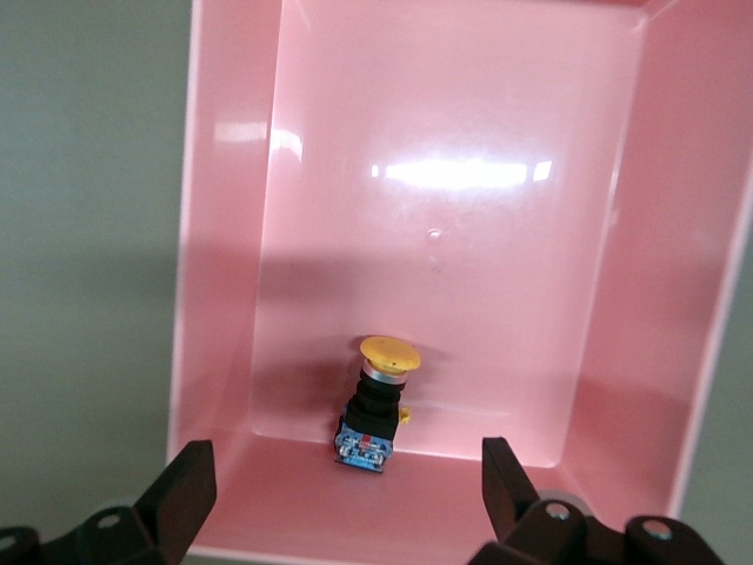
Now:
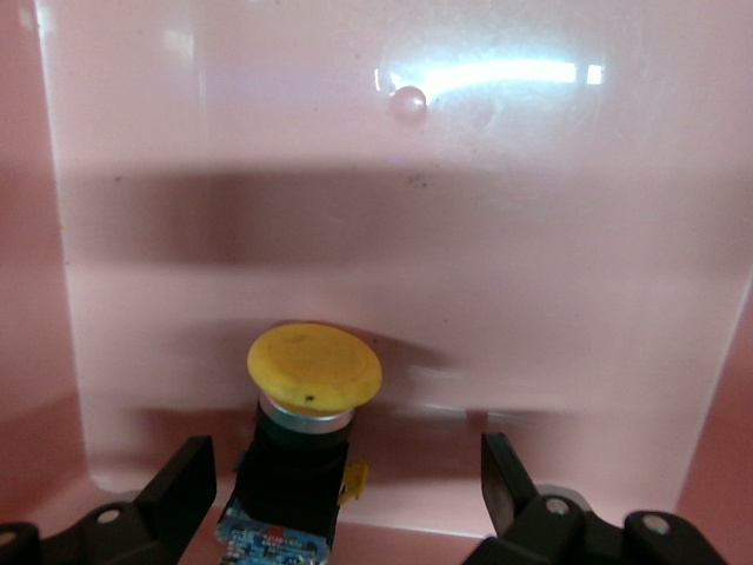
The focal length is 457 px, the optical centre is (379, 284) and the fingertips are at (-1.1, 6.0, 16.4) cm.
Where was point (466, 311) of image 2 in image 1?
[458, 331]
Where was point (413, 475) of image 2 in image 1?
[430, 421]
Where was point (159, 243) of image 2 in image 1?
[308, 294]
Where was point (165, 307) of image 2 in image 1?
[306, 328]
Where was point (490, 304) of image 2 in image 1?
[469, 328]
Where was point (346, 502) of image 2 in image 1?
[400, 425]
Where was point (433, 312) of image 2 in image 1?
[443, 331]
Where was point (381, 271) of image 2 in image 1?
[419, 311]
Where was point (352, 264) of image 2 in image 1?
[405, 307]
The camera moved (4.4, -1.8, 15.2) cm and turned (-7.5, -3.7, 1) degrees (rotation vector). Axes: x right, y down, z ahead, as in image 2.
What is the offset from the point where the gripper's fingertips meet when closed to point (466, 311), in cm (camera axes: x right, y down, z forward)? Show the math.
Same point in image 1: (458, 331)
Lens distortion: small
Corrected for the turn = (458, 331) rotated by (7.5, 3.7, -1) degrees = (489, 270)
Shift in y = 270 − 311 = -41 px
Pixels from centre = 270 − 284 = -14 px
Depth = (focal length × move down − pixels from centre × move ahead) ÷ shift = (457 × (-1.8) − (-14) × 15.2) ÷ (-41) = (-822.6 − (-212.8)) ÷ (-41) = -609.8 ÷ (-41) = 14.9 cm
Right of the camera = (x − centre x) × depth ÷ focal length = (466 − 379) × 14.9 ÷ 457 = 2.8 cm
Down from the camera = (y − centre y) × depth ÷ focal length = (311 − 284) × 14.9 ÷ 457 = 0.9 cm
Offset = (right, down, depth) − fingertips = (2.8, 0.9, 14.9) − (-1.1, 6.0, 16.4) = (3.9, -5.1, -1.5) cm
Would closing now pinch that exact spot? no
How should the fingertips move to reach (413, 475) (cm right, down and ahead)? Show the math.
Same point in image 1: (430, 421)
Lens distortion: small
Corrected for the turn = (430, 421) rotated by (7.5, 3.7, -1) degrees = (460, 358)
Shift in y = 358 − 475 = -117 px
Pixels from centre = 358 − 284 = 74 px
Depth = (focal length × move down − pixels from centre × move ahead) ÷ shift = (457 × (-1.8) − 74 × 15.2) ÷ (-117) = (-822.6 − 1124.8) ÷ (-117) = -1947.4 ÷ (-117) = 16.6 cm
Right of the camera = (x − centre x) × depth ÷ focal length = (413 − 379) × 16.6 ÷ 457 = 1.2 cm
Down from the camera = (y − centre y) × depth ÷ focal length = (475 − 284) × 16.6 ÷ 457 = 6.9 cm
Offset = (right, down, depth) − fingertips = (1.2, 6.9, 16.6) − (-1.1, 6.0, 16.4) = (2.3, 0.9, 0.2) cm
Would closing now pinch that exact spot? maybe
